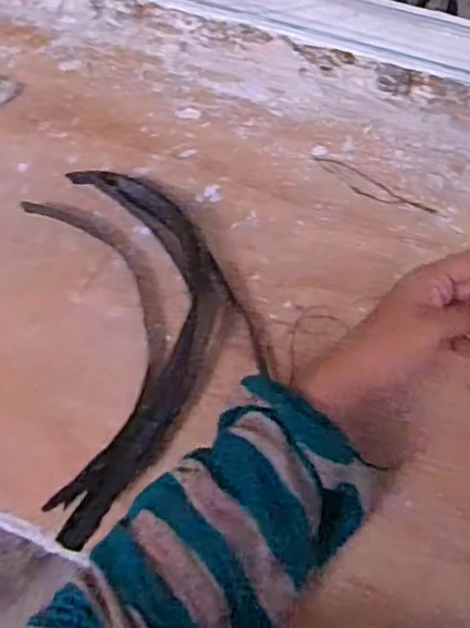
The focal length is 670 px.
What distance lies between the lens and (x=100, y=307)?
559 mm

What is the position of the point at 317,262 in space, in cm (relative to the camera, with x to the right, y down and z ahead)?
(6.9, -4.4, 56.7)

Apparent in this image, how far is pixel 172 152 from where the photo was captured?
642mm

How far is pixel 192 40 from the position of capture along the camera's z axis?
2.373 ft

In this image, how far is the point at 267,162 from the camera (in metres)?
0.62

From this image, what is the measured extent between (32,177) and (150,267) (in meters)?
0.15

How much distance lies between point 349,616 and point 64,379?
25.1cm

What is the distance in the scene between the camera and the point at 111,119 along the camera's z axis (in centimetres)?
67.3

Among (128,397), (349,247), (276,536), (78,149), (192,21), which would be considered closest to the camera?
(276,536)

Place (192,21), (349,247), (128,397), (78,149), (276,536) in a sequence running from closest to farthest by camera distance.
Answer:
1. (276,536)
2. (128,397)
3. (349,247)
4. (78,149)
5. (192,21)

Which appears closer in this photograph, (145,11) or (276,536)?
(276,536)

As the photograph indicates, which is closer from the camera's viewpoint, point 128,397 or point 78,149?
point 128,397

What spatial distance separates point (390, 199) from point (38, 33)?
1.511ft

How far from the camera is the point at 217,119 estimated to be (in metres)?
0.67

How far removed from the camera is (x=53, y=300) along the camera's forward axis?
1.861 ft

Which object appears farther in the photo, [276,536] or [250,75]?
[250,75]

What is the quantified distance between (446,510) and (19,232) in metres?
0.40

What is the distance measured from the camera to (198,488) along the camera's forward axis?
1.364 ft

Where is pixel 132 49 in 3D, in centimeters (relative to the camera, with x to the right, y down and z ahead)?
(-11.7, -29.5, 73.2)

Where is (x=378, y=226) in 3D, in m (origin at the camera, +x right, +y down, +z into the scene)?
(0.126, -0.076, 0.579)

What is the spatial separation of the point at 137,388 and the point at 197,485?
11.7 centimetres

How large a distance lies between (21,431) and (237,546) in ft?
0.60

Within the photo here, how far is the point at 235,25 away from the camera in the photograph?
689mm
